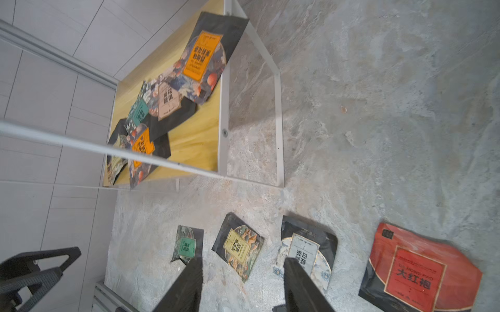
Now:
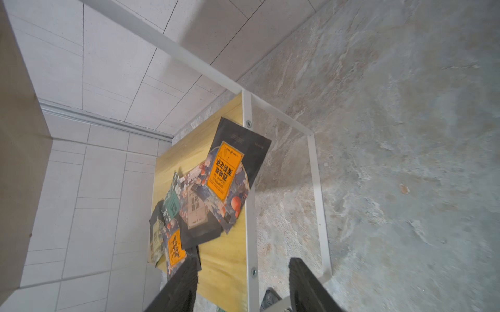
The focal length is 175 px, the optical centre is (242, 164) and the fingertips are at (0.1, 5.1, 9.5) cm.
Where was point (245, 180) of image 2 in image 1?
[222, 57]
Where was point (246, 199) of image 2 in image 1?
[222, 73]
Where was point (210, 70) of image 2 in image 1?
out of view
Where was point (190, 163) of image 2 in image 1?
[162, 69]
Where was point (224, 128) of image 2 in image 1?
[204, 19]
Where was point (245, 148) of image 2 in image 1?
[224, 30]
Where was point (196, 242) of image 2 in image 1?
[166, 129]
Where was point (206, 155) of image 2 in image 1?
[182, 51]
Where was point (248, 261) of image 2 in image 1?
[220, 123]
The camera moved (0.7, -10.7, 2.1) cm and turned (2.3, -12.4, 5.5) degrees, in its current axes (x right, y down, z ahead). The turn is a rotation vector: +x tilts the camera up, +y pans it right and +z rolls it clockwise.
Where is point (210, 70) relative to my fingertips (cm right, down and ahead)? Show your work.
In image 1: out of view, so can't triangulate
Depth ≈ 15.8 cm
Right of the camera ≈ -2.9 cm
Down from the camera ≈ -8.0 cm
From the fingertips = (right, down, depth) - fingertips = (-2.9, -8.0, 15.8) - (0.1, 5.1, 9.5) = (-3.0, -13.1, 6.3) cm
Between the fingers? no
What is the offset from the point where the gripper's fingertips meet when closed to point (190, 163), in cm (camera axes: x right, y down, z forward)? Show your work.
In image 1: (162, 69)
Lens distortion: small, but non-square pixels can throw off triangulation
Depth ≈ 26.1 cm
Right of the camera = (x - centre x) × depth / focal length = (190 - 242) × 26.1 / 175 = -7.8 cm
Down from the camera = (y - centre y) × depth / focal length = (163 - 164) × 26.1 / 175 = -0.1 cm
From the fingertips = (right, down, depth) - fingertips = (-7.8, -0.1, 26.1) - (0.1, 5.1, 9.5) = (-7.9, -5.2, 16.6) cm
Between the fingers? no
